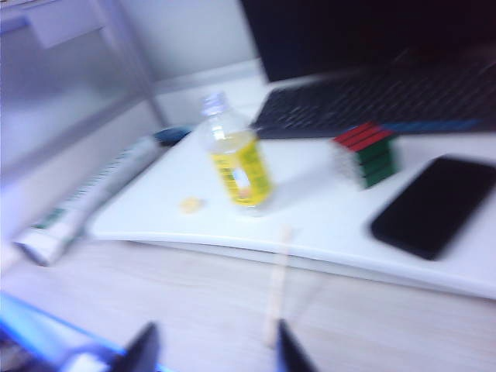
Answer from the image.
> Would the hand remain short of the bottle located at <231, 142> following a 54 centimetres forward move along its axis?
Nope
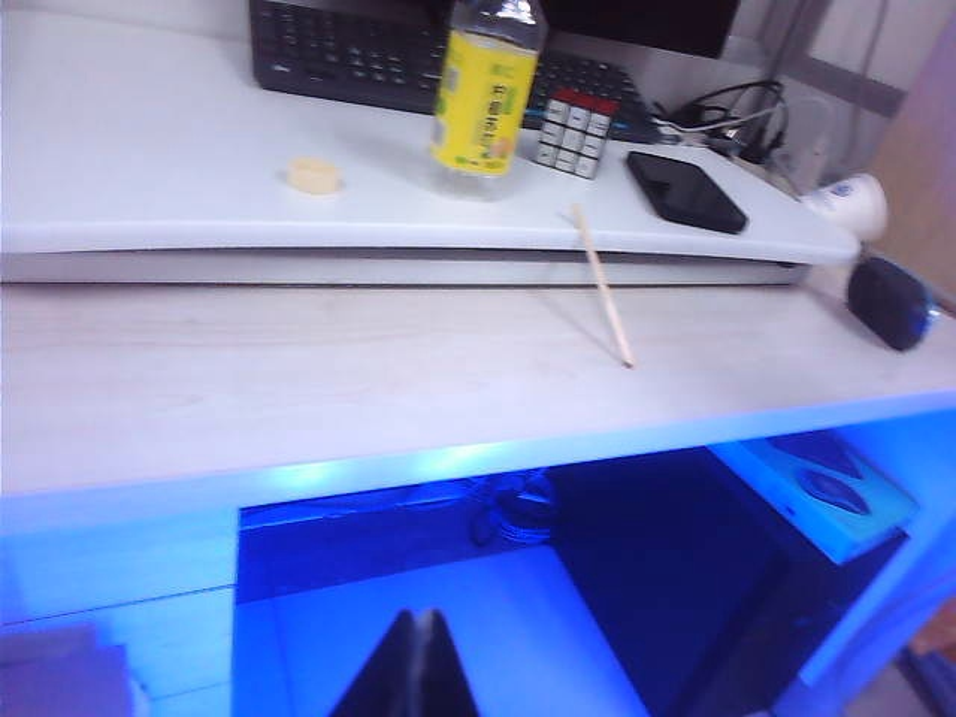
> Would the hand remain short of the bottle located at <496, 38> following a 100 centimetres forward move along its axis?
Nope
